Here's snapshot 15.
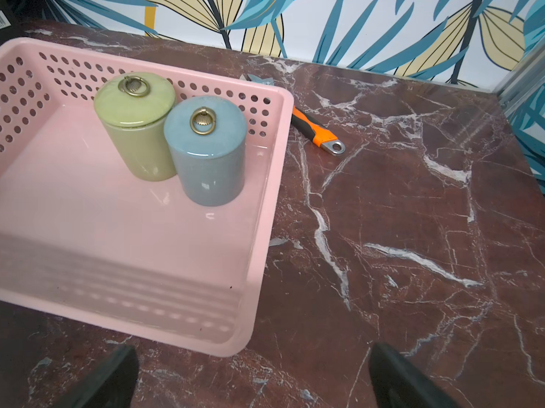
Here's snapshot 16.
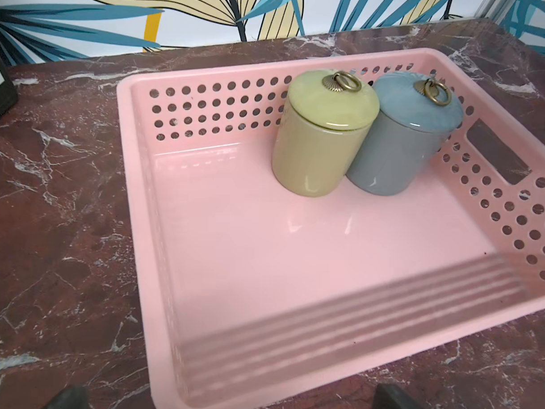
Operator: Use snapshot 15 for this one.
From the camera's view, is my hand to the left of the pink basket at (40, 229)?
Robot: nope
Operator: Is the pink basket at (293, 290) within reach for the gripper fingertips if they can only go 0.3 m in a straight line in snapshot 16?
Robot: yep
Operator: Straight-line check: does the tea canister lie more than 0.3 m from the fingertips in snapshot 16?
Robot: nope
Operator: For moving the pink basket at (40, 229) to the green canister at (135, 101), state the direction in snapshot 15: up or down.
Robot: up
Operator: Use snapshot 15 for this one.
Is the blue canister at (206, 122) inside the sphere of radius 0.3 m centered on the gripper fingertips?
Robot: yep
